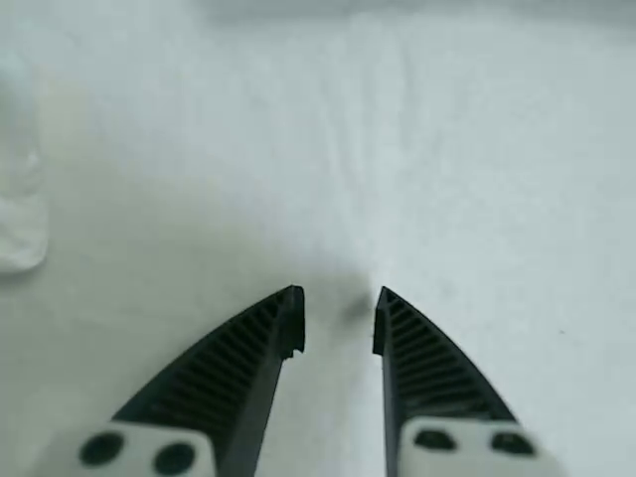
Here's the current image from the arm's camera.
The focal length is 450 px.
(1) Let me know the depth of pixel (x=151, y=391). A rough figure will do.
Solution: Estimated at 0.09 meters.
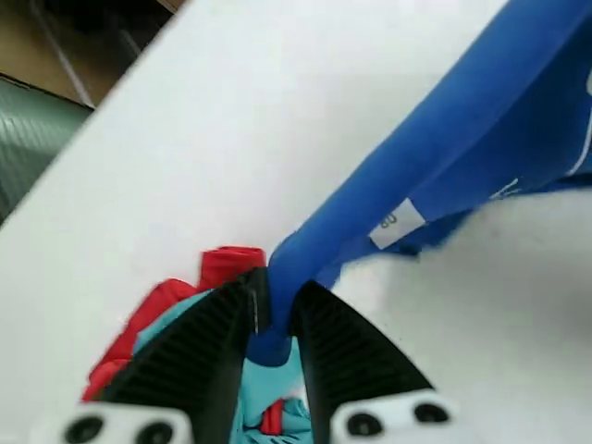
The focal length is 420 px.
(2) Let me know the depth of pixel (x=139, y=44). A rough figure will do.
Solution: Estimated at 1.47 meters.
